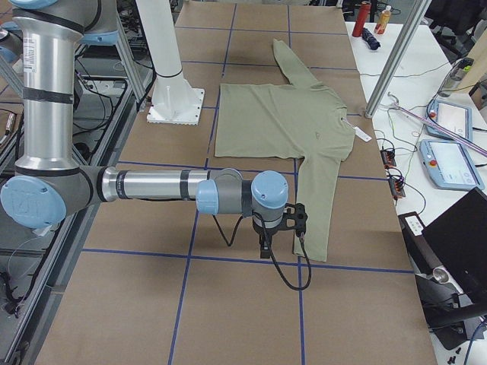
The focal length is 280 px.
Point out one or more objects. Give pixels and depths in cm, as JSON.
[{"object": "orange drink bottle", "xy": [383, 20], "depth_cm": 203.8}, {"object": "black monitor", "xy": [451, 249], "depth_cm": 90.2}, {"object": "folded dark blue umbrella", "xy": [367, 35], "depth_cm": 204.2}, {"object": "metal reaching stick", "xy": [408, 114], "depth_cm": 160.5}, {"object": "red cylindrical bottle", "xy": [362, 17], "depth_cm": 196.2}]
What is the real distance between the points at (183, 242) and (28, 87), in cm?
68.7
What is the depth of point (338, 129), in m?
1.386
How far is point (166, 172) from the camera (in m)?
0.729
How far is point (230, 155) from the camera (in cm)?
128.7
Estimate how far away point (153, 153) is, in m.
1.298
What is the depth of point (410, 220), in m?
1.145
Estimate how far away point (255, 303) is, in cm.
93.1
